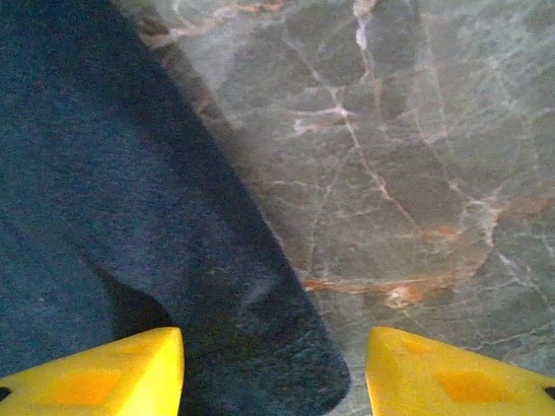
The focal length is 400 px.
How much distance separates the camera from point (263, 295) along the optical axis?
0.094m

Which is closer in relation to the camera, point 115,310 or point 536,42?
point 536,42

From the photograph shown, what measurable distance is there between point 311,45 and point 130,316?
0.077 meters

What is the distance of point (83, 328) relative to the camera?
106 millimetres

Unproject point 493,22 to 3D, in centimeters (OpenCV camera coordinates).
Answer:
(3.8, -3.3, 6.9)

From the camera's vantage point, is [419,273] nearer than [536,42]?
No

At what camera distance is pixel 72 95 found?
0.080 m

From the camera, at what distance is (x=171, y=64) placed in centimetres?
8.0

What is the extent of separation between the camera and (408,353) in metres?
0.077

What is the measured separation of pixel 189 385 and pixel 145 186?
0.055 metres

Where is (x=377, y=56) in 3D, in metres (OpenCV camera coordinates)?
(0.019, -0.029, 0.074)

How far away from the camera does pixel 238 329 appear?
97mm

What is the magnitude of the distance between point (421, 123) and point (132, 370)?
0.071 meters

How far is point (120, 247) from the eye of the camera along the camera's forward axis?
0.091 m

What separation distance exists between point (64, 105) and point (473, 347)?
0.108 metres

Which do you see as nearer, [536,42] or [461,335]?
[536,42]

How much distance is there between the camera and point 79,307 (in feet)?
0.338

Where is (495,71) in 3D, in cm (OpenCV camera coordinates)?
(4.0, -2.5, 7.2)

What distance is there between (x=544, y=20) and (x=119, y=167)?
8.5 centimetres

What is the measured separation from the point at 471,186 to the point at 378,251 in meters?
0.024

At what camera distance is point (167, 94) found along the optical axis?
0.263 ft
